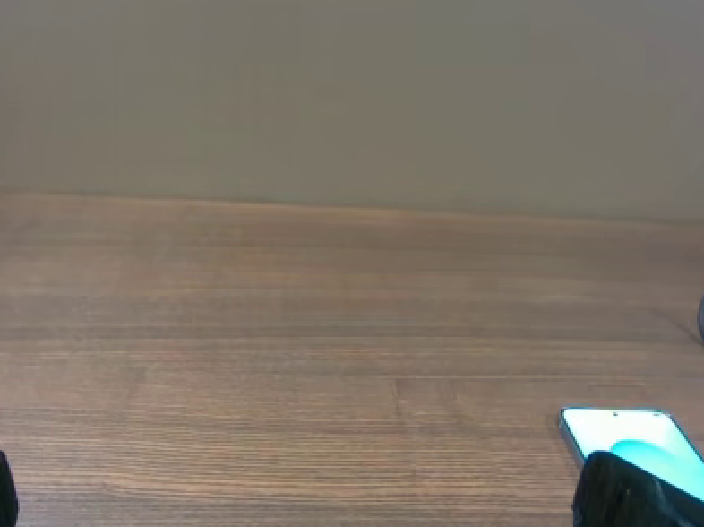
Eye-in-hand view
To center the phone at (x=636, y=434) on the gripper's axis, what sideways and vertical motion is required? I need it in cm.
Move the gripper 19.8 centimetres to the right and 16.2 centimetres down.

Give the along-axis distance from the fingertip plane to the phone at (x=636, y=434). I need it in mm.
195 millimetres or so.

